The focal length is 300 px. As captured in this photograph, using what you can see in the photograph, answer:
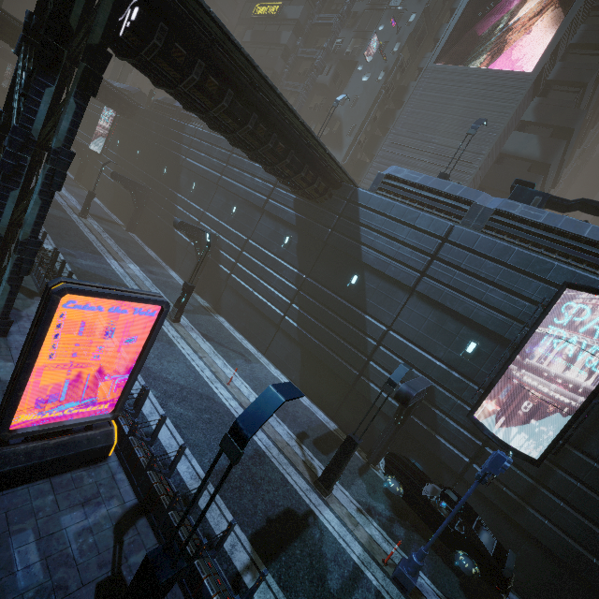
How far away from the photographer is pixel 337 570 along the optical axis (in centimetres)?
870

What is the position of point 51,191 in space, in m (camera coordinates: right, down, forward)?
(-7.61, -3.31, 9.17)

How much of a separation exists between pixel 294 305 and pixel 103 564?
14.1 meters

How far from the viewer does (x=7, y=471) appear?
6.23 metres

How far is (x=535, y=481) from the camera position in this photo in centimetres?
1168

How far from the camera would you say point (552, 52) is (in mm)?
22969

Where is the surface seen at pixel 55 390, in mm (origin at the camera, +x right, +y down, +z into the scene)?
(-7619, 2852, 9359)

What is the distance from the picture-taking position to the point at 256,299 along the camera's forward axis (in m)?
20.4

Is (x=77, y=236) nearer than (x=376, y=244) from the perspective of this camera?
No

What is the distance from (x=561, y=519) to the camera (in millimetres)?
11000

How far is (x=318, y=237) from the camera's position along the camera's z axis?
725 inches

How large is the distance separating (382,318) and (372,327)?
66 cm

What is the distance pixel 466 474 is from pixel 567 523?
130 inches

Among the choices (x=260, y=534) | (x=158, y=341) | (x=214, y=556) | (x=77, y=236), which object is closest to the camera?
(x=214, y=556)

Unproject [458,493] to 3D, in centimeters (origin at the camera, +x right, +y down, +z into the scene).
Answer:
(638, 781, 1204)

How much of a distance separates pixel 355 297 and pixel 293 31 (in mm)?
38283

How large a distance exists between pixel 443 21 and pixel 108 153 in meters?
43.4

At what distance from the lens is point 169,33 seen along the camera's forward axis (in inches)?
362

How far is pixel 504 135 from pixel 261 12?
35333mm

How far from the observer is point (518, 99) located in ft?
76.6

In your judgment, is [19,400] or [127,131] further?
[127,131]

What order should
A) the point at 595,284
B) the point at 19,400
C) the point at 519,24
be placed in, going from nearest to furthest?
the point at 19,400
the point at 595,284
the point at 519,24

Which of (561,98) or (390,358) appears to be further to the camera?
(561,98)
